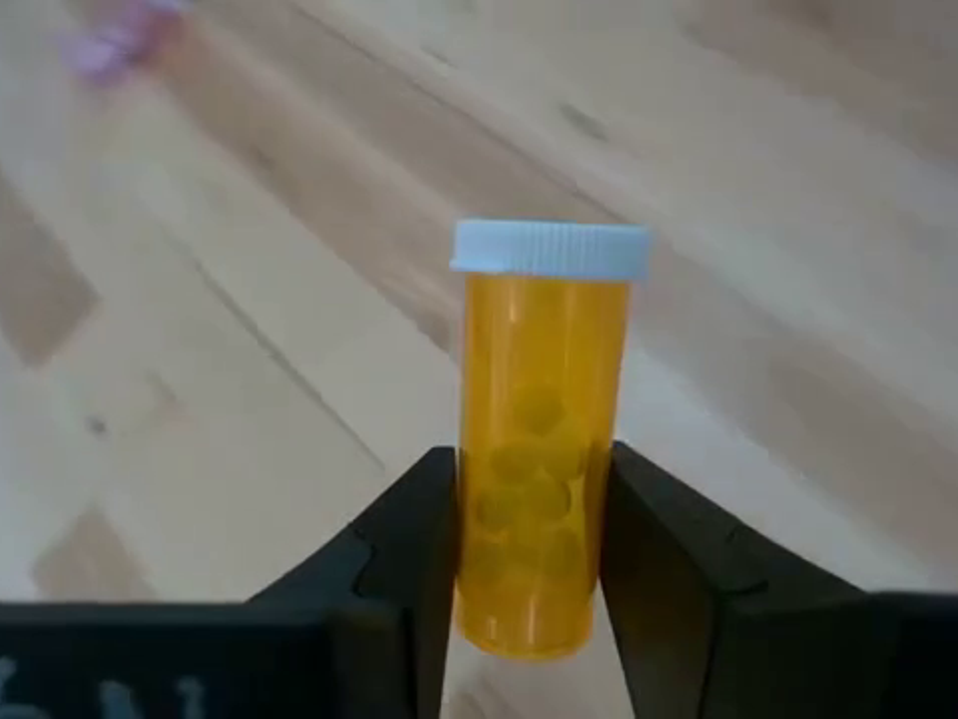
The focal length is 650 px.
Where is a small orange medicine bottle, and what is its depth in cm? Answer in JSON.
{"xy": [539, 450], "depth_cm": 8.5}
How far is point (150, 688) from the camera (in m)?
0.034
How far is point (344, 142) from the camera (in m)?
0.280
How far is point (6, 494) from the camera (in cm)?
27.4
